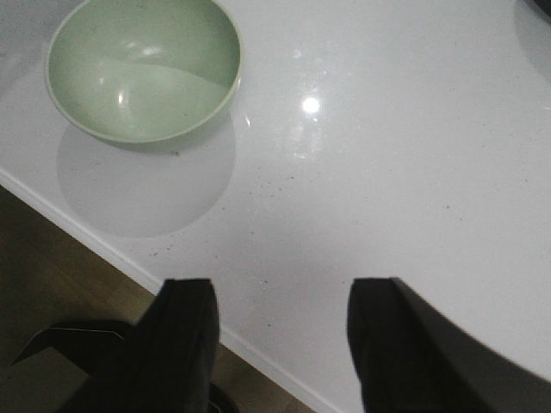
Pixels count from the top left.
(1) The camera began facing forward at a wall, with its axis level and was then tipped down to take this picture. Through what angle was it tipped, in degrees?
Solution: 71 degrees.
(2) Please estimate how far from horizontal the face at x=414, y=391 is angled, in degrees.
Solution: 48 degrees.
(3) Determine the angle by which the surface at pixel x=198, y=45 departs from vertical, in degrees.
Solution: 32 degrees.
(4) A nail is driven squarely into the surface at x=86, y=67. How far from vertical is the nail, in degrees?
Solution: 59 degrees.
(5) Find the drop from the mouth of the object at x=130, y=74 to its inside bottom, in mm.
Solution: 51 millimeters.
